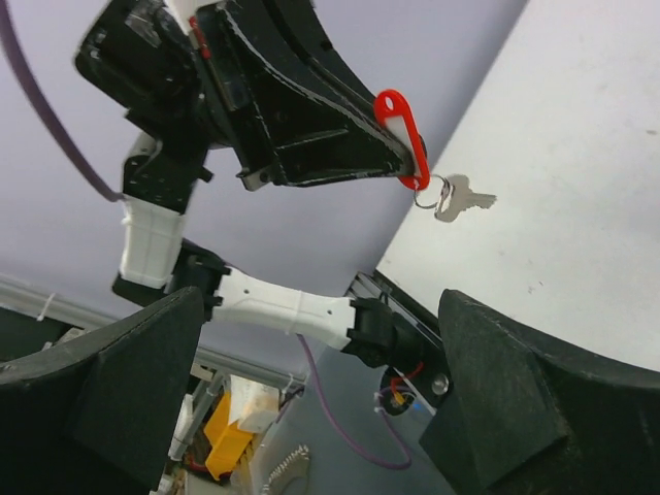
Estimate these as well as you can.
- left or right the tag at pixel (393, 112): right
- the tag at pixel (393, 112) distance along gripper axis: 7.7 cm
